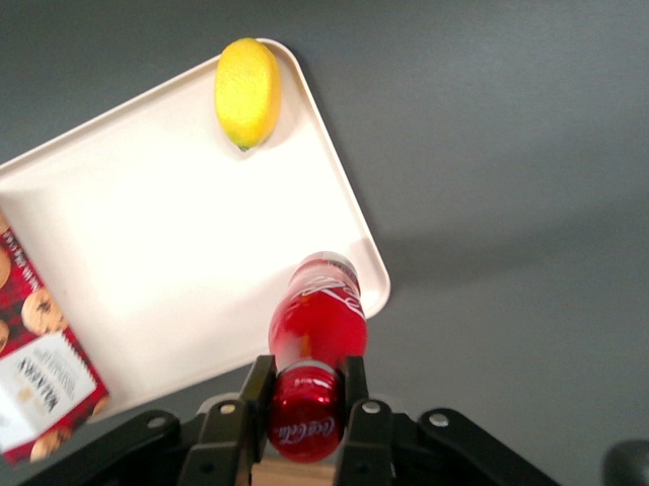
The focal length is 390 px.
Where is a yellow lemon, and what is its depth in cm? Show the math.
Position in the image: (248, 94)
Opposite edges: (247, 37), (247, 149)
Apparent size = 149 - 37 = 112 px
Physical size ≈ 8.2 cm
Distance from the camera = focal length * physical size / apparent size = 390 * 8.2 / 112 = 28.6 cm
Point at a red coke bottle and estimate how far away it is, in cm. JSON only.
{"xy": [315, 322], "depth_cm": 18.9}
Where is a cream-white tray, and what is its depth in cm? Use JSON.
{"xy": [131, 244], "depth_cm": 36.5}
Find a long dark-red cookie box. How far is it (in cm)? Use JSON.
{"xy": [35, 350], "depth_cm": 34.4}
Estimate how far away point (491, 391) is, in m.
0.382
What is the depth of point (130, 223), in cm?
36.1
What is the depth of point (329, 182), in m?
0.346
